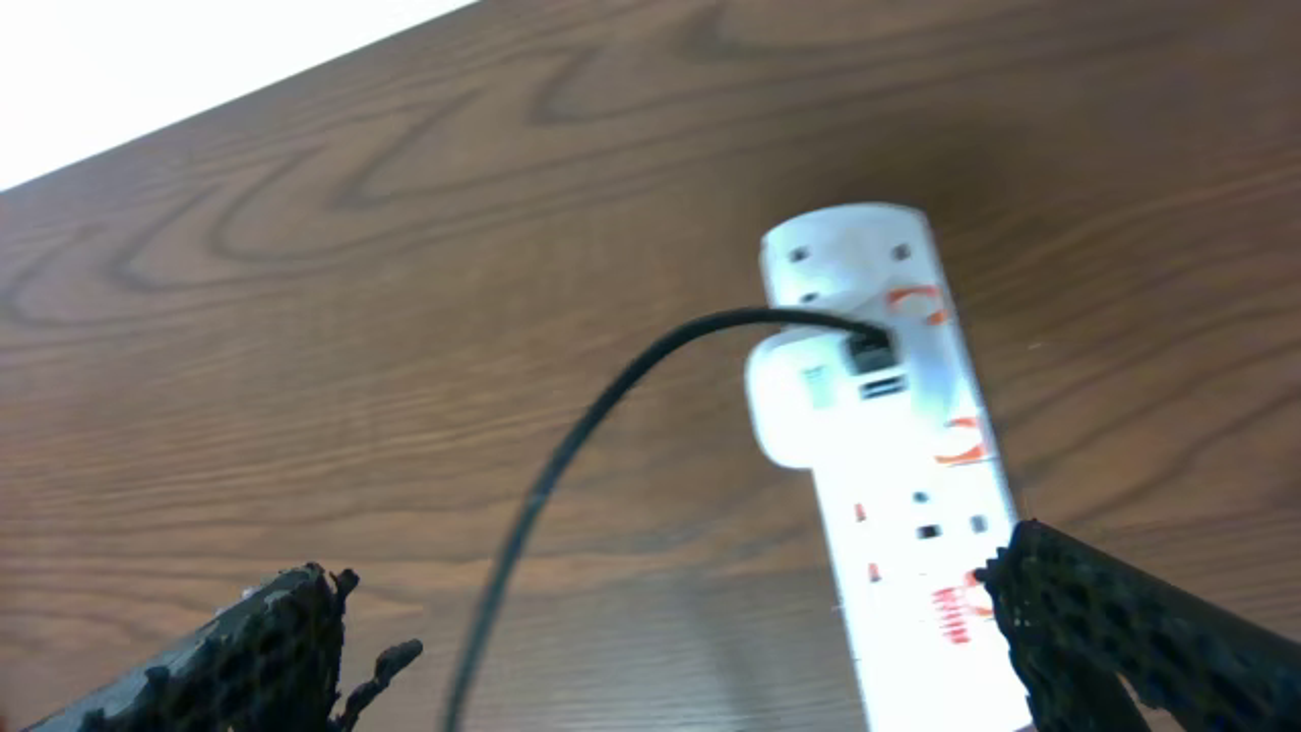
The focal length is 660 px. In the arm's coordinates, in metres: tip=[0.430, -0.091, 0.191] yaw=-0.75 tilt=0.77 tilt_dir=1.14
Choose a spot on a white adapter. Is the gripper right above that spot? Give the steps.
White adapter: pixel (869, 417)
Spot straight below the gripper: (781, 577)
Error right in the picture ≈ 0.038 m
Error up in the picture ≈ 0.055 m
Picture right, in the arm's axes = (cos(yaw), sin(yaw)) = (cos(-0.75), sin(-0.75)) = (0.732, -0.682)
Picture up, in the arm's axes = (-sin(yaw), cos(yaw)) = (0.682, 0.732)
Move = error right * picture right + error up * picture up = 0.038 * (0.732, -0.682) + 0.055 * (0.682, 0.732) = (0.065, 0.014) m
Target = tip + move = (0.430, -0.091) + (0.065, 0.014) = (0.495, -0.077) m
Distance to move = sqrt(0.065^2 + 0.014^2) = 0.066 m
Lined up (within 0.02 m)? 0.066 >= 0.02, so no
